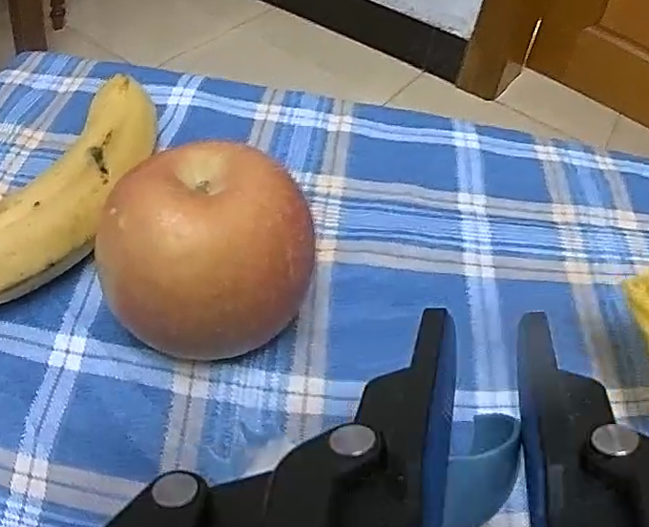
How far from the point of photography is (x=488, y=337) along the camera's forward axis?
216 millimetres

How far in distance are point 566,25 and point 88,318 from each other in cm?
147.8

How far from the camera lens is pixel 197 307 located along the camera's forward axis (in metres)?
0.164

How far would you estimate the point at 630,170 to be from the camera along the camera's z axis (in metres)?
0.298

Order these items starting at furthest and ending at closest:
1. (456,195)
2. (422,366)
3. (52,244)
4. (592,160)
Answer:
(592,160), (456,195), (52,244), (422,366)

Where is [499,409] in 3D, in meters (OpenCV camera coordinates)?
(0.059, 0.052, 0.196)

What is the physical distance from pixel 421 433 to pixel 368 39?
1496 mm

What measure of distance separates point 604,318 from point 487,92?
124.0 cm

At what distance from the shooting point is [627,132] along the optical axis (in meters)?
1.338

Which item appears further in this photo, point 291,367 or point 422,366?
point 291,367

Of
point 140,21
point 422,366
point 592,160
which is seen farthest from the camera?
point 140,21

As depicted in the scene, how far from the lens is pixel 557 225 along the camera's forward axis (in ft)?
0.858

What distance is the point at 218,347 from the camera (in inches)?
7.06

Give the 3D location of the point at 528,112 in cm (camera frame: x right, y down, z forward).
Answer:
(49.6, -37.2, 134.8)

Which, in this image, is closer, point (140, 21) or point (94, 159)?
point (94, 159)

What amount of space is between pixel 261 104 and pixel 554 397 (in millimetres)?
244

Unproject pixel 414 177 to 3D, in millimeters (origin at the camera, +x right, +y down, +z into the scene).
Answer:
(43, -41, 274)

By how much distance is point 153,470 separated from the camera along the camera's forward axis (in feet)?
0.558

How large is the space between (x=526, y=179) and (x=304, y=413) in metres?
0.170

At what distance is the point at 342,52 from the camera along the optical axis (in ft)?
4.718

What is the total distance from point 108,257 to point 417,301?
0.118m

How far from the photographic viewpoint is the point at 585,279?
0.788ft

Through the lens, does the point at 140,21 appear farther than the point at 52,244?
Yes
